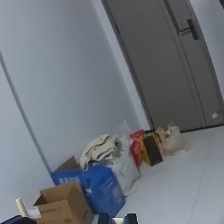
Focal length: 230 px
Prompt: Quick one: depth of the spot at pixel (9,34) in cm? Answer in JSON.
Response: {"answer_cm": 131}

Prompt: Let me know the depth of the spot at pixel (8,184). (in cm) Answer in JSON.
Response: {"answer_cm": 104}

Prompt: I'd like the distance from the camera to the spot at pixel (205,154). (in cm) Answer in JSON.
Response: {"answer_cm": 165}

